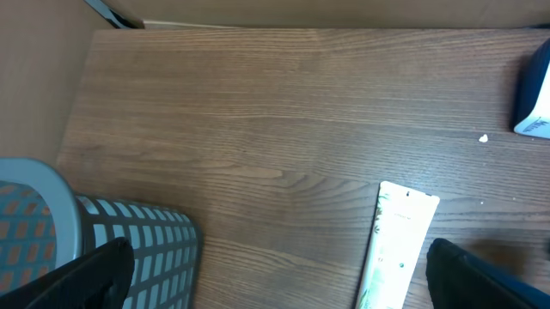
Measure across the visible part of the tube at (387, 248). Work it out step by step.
Physical size ~ 6.9 cm
Edge pixels: (367, 244), (419, 255)
Size in the image = sqrt((419 - 367)**2 + (255 - 244)**2) = 53 px
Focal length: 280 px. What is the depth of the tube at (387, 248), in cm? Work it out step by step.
Distance from the camera = focal length * physical size / size in the image = 280 * 6.9 / 53 = 36.5 cm
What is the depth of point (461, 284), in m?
0.075
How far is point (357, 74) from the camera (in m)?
0.451
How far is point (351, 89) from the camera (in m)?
0.448
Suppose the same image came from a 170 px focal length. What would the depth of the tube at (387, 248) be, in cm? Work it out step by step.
Distance from the camera = focal length * physical size / size in the image = 170 * 6.9 / 53 = 22.1 cm
